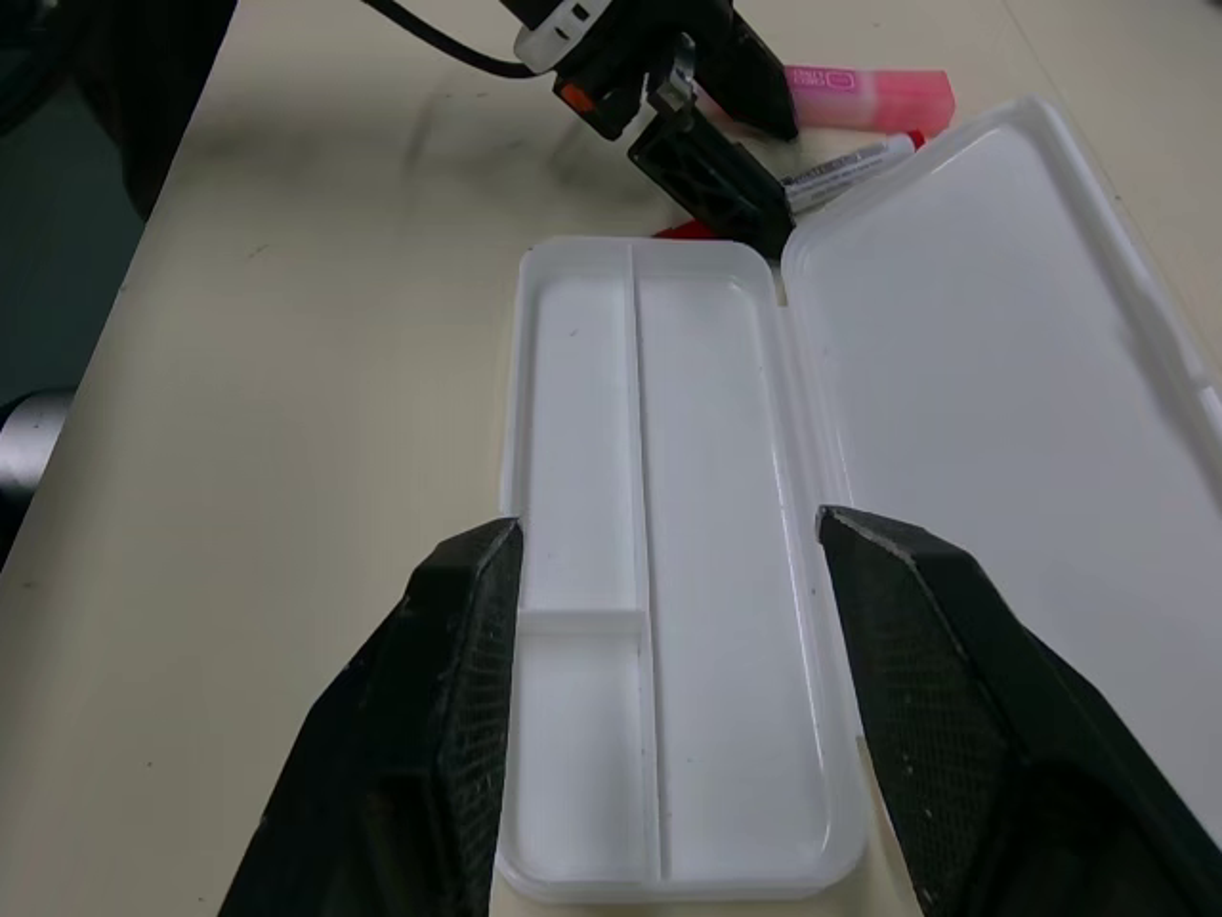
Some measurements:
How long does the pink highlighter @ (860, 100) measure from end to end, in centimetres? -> Approximately 7.0 cm.
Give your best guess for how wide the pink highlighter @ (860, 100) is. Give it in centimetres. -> roughly 2.5 cm
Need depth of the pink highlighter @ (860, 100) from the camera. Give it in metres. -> I'd say 0.315 m.
